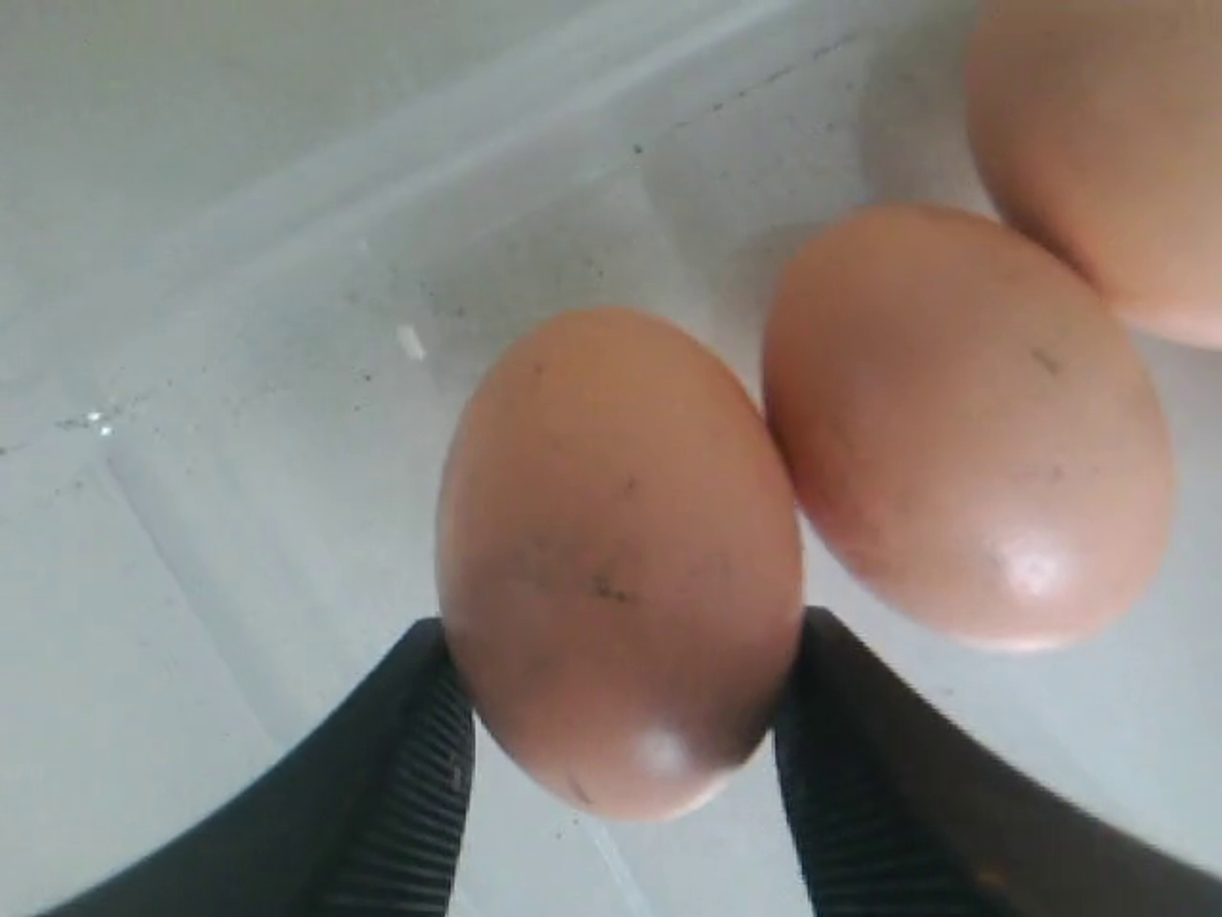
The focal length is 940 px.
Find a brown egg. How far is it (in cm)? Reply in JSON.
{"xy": [965, 411], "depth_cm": 10.1}
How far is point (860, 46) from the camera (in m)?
0.14
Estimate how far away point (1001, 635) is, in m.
0.11
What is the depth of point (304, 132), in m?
0.13
